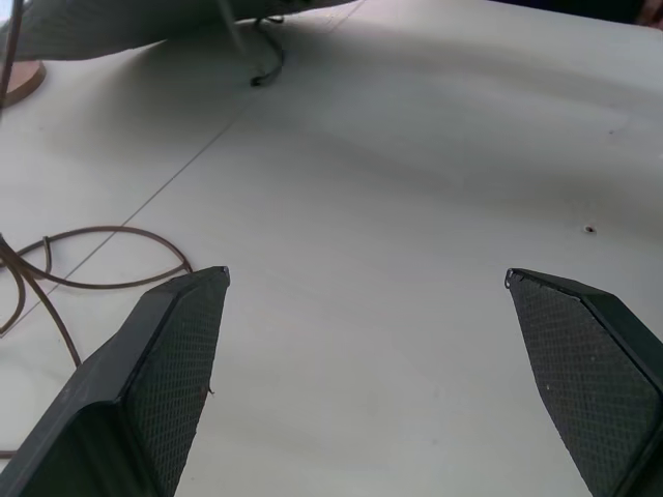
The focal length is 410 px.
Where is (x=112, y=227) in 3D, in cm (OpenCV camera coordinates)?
(-15.2, -1.6, 28.4)

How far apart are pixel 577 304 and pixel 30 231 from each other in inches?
12.95

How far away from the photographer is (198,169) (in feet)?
1.067

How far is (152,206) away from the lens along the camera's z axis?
29.8 cm

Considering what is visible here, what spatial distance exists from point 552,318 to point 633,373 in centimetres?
2.2

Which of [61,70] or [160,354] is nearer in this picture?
[160,354]

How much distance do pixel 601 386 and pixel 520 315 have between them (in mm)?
28

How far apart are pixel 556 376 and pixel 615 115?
0.418m

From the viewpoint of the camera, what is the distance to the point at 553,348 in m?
0.083

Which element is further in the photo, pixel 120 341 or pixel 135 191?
pixel 135 191

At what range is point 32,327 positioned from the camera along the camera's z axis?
9.23 inches

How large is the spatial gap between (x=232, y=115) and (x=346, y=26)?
9.18 inches

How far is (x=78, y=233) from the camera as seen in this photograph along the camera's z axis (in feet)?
0.919

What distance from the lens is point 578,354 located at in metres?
0.075

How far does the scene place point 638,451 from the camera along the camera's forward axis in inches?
2.41

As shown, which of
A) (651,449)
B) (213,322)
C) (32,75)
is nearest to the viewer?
(651,449)

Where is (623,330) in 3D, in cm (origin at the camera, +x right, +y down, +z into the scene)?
(4.9, 1.3, 6.7)

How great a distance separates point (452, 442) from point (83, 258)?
247 millimetres

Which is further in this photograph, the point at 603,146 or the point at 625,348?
the point at 603,146

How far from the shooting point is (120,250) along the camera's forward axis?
0.272 m

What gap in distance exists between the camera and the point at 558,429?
3.19 inches

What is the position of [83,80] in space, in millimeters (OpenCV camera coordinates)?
(-255, -177, 417)

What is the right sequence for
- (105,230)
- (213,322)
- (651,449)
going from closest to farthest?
(651,449), (213,322), (105,230)
